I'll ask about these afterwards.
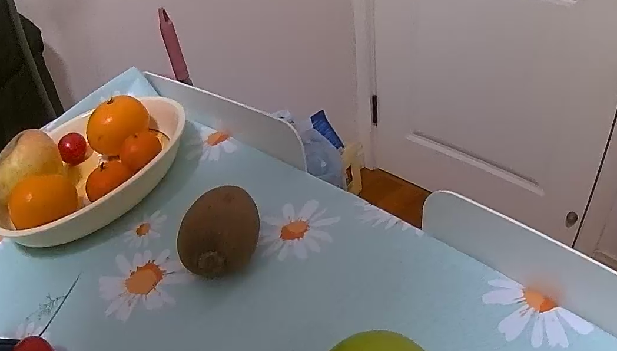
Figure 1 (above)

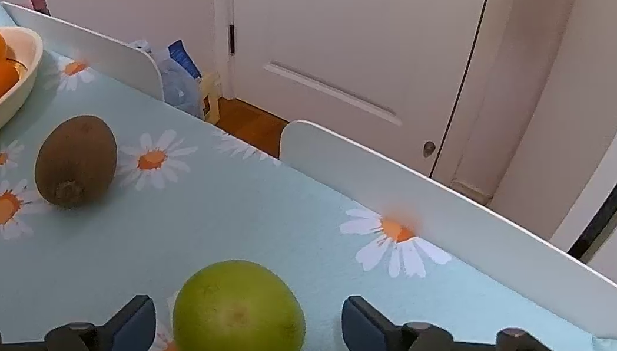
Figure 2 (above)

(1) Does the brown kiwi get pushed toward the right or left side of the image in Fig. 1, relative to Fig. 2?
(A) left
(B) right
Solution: (B)
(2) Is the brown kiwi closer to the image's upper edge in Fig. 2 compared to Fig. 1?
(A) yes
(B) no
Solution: (A)
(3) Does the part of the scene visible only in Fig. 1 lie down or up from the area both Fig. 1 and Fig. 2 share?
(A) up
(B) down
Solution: (A)
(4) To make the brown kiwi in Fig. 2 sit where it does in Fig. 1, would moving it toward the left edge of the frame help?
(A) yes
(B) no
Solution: (B)
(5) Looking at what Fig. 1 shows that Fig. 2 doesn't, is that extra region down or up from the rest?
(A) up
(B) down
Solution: (A)
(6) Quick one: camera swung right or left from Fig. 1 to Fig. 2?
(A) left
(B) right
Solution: (B)
